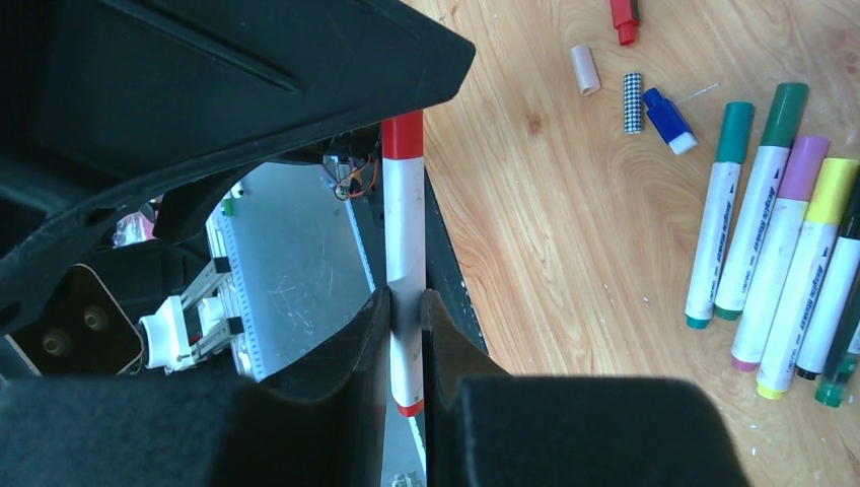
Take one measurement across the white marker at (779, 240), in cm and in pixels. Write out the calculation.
Real size ≈ 12.1 cm
Edge pixels: (739, 369), (813, 136)
Size in pixels = √((813 − 739)² + (369 − 136)²) = 244 px
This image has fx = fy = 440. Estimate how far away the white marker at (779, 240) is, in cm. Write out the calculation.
Depth = focal length × real size / size in pixels = 440 × 12.1 / 244 = 21.8 cm
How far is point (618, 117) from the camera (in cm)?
27.6
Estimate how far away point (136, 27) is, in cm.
8.3
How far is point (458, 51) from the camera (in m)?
0.092
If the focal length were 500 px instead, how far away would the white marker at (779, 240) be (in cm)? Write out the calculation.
Depth = focal length × real size / size in pixels = 500 × 12.1 / 244 = 24.8 cm
